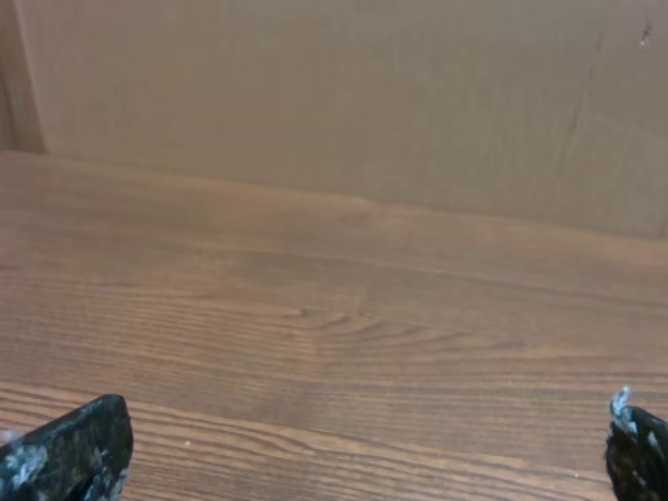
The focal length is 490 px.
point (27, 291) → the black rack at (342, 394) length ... Not in the image
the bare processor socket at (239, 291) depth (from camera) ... Can't see any bare processor socket
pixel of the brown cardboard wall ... (392, 86)
